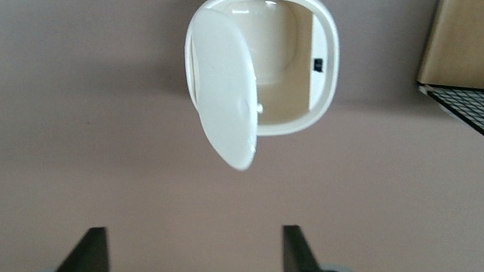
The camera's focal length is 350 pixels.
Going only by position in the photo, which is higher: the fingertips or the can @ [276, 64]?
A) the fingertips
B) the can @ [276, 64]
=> B
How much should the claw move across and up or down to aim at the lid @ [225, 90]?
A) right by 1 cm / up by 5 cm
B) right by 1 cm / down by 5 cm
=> A
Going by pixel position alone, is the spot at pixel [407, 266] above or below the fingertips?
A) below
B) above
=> A
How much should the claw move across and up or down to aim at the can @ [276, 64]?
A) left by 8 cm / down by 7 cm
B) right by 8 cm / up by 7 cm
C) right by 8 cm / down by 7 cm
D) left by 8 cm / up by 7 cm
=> B
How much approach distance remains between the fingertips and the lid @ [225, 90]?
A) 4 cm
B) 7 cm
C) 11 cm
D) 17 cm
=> C
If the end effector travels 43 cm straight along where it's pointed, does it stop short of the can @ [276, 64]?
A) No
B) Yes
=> A
